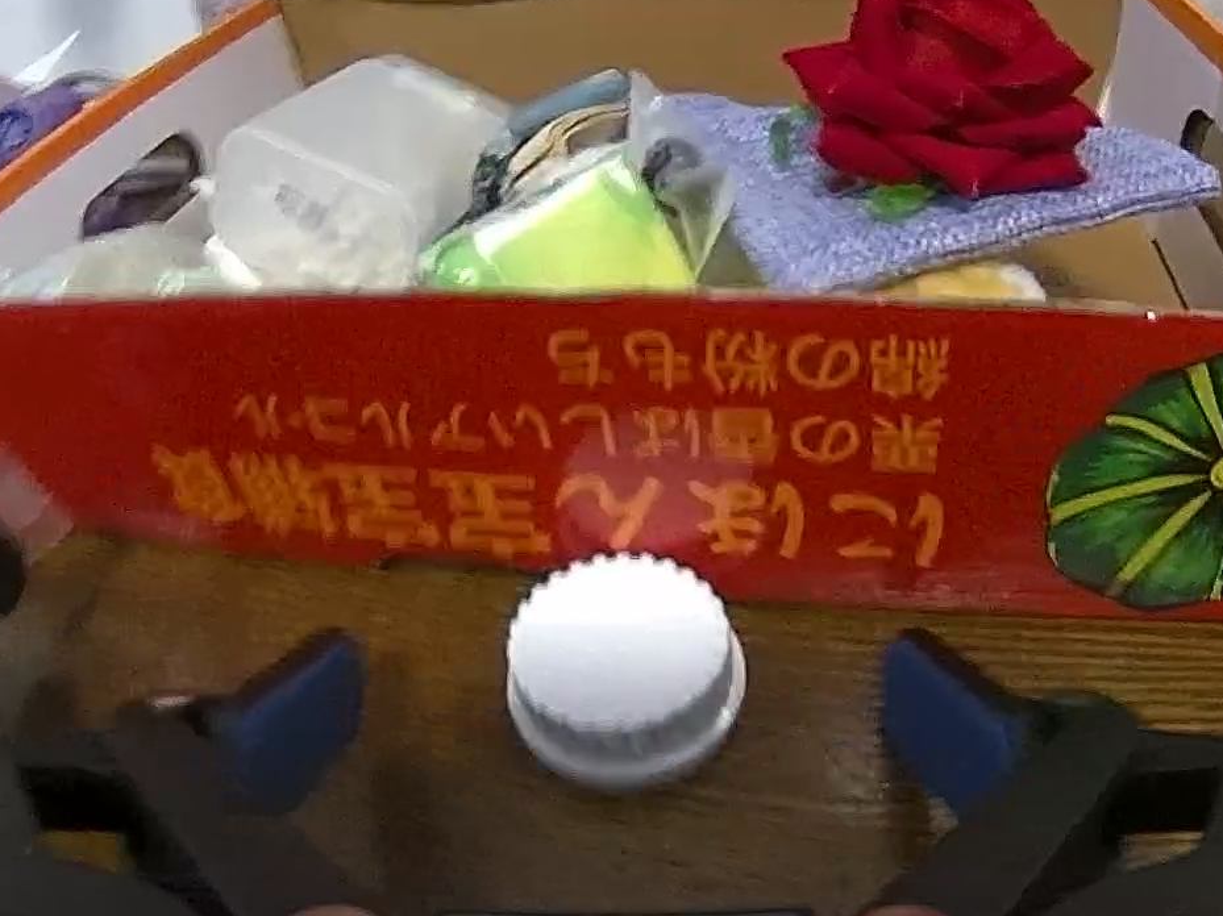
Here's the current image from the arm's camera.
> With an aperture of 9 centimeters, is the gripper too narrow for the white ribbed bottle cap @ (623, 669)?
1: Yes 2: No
2
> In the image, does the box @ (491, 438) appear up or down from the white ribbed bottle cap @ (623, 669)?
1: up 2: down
1
